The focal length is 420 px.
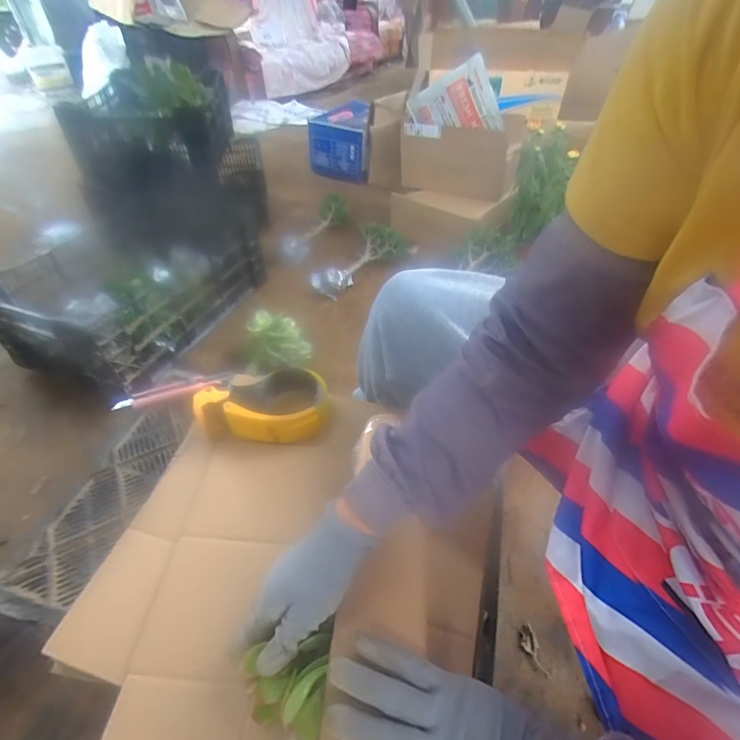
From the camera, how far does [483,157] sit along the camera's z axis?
4.684ft

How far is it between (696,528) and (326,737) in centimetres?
28.7

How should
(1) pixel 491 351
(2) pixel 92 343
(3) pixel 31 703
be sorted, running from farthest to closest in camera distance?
(2) pixel 92 343 → (3) pixel 31 703 → (1) pixel 491 351

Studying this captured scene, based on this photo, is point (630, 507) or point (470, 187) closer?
point (630, 507)

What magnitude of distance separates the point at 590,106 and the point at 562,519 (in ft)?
4.363

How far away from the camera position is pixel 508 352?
1.029ft

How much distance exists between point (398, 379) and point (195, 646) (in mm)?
340

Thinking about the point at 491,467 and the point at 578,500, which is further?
the point at 578,500

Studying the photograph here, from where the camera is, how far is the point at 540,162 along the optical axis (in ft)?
3.974

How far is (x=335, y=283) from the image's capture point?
1.363m

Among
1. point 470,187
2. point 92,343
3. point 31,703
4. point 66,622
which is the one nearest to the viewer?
point 66,622

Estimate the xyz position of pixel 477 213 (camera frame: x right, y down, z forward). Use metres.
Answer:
(0.381, -0.558, 1.482)

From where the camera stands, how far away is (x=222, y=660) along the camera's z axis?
400mm

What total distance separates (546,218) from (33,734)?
1535 mm

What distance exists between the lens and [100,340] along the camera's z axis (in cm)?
91.0

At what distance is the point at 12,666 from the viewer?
64.0 centimetres

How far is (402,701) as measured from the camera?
29.0 centimetres

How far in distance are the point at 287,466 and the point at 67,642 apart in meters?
0.277

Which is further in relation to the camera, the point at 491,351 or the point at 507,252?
the point at 507,252

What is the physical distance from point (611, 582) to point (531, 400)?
0.175 meters

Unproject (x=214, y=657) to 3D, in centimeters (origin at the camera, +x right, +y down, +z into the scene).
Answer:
(-15.0, 27.7, 40.1)

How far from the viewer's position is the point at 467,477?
1.078 ft

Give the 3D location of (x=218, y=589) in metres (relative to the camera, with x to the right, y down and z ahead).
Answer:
(-0.159, 0.230, 0.437)
